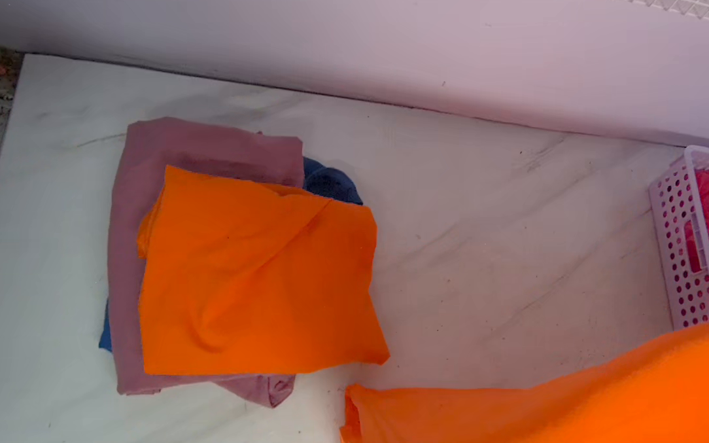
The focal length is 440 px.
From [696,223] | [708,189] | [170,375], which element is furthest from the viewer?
[708,189]

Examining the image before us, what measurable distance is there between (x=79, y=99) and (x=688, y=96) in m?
0.752

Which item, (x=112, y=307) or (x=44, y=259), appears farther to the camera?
(x=44, y=259)

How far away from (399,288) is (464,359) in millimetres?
107

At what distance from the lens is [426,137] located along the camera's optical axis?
59.8 cm

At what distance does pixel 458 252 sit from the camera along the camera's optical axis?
53.7cm

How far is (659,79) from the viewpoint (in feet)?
1.799

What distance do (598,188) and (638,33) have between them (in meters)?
0.195

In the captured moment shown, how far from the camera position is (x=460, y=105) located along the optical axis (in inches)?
23.93

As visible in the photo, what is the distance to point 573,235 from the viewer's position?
572mm

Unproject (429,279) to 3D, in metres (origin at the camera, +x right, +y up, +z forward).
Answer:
(0.091, -0.066, 0.517)

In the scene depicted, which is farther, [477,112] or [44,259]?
[477,112]

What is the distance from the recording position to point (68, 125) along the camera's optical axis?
530mm

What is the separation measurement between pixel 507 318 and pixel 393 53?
1.060 ft

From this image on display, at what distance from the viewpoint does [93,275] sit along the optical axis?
46.8 cm

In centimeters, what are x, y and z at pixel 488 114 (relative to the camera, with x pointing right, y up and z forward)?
(19.0, 13.7, 61.8)

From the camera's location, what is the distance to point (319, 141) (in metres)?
0.570

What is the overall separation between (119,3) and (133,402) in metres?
0.373

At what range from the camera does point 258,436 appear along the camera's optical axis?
16.69 inches

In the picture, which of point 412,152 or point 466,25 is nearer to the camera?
point 466,25

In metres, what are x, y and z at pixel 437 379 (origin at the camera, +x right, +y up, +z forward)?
(0.093, -0.165, 0.468)

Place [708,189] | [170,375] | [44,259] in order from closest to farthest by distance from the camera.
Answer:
[170,375] < [44,259] < [708,189]

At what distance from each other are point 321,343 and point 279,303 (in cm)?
5.2
